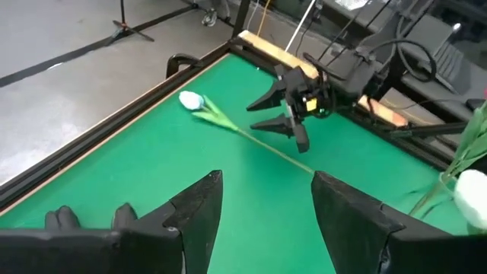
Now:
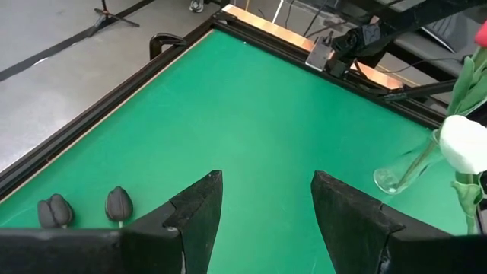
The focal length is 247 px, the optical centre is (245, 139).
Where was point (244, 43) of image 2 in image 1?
[257, 68]
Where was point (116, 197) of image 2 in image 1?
[123, 213]
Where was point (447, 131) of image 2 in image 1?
[463, 185]
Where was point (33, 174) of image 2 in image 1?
[43, 183]
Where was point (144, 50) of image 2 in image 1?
[157, 62]
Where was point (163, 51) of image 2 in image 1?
[179, 70]
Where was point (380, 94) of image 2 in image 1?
[386, 130]
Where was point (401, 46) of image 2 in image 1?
[407, 85]
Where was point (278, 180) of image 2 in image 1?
[282, 209]
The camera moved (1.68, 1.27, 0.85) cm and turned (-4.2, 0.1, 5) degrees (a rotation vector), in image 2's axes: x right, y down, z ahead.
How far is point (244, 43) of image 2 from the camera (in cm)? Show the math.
Same point in image 1: (257, 68)
Lens distortion: small
Corrected for the turn = (257, 68) rotated by (4.2, -0.1, -5) degrees = (250, 47)
Parallax in x = 250 − 244 = 6 px, too small to triangulate
Depth by eye ≈ 69.2 cm
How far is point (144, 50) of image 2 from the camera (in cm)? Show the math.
Same point in image 1: (157, 62)
Lens distortion: small
Corrected for the turn = (157, 62) rotated by (4.2, -0.1, -5) degrees = (147, 50)
Parallax in x = 147 − 144 = 3 px, too small to triangulate
Depth by eye ≈ 190.1 cm
